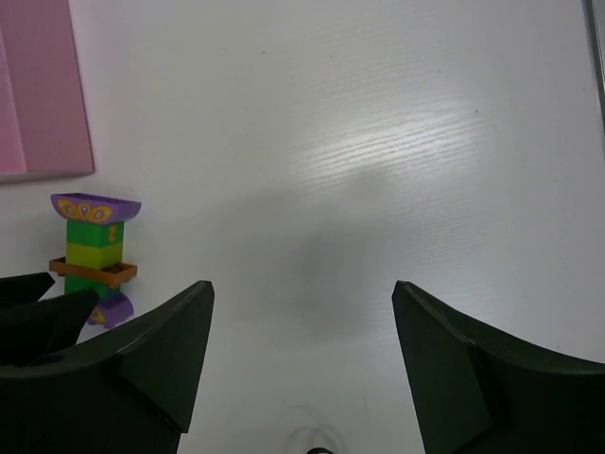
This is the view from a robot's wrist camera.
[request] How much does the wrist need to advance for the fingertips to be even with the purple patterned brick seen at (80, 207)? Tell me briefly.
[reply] I'd say 13.5 cm.
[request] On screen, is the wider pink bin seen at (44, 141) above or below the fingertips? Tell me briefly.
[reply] The wider pink bin seen at (44, 141) appears above the fingertips in the photo.
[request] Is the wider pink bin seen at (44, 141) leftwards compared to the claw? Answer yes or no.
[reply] Yes
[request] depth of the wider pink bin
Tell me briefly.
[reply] Somewhere near 27.7 cm.
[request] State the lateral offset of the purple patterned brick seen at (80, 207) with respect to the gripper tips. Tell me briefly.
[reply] Just about 18.4 cm left.
